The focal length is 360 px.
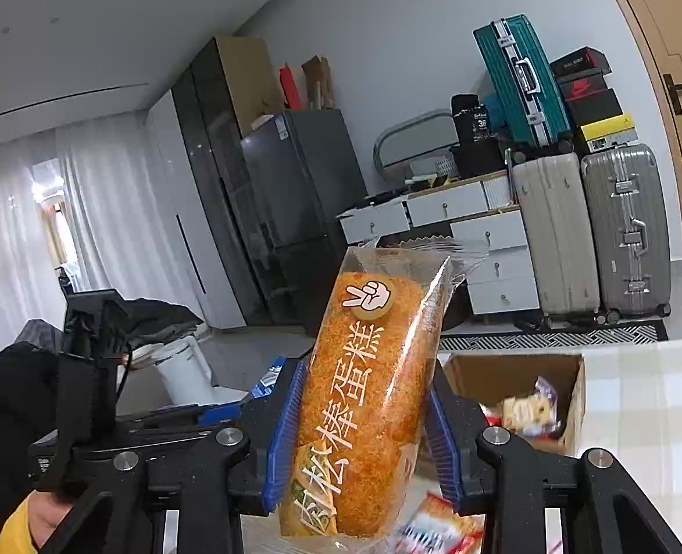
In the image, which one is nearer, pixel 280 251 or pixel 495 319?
pixel 495 319

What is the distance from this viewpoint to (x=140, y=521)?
0.051m

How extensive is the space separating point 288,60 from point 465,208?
2.290 metres

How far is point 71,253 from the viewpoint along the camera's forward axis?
3101 mm

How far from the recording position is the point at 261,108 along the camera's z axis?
2.845 m

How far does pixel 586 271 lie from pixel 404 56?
6.352 feet

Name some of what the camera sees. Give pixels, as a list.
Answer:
- clear wrapper [368,390]
- box [519,390]

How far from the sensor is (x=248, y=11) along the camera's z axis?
2.558 meters

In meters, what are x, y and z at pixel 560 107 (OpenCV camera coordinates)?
(1.048, -0.831, 1.345)

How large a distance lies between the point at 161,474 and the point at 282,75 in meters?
3.079

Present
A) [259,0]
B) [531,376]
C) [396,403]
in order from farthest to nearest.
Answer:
[259,0] → [531,376] → [396,403]

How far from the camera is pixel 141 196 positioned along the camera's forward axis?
3.637 metres

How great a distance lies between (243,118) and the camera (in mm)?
2718

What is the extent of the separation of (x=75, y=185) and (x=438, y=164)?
3.669 metres

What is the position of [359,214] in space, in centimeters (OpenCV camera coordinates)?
(11.4, -38.6, 219.6)

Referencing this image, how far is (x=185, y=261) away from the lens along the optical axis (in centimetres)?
387.3

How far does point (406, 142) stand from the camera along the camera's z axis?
2417mm

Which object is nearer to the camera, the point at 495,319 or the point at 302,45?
the point at 495,319
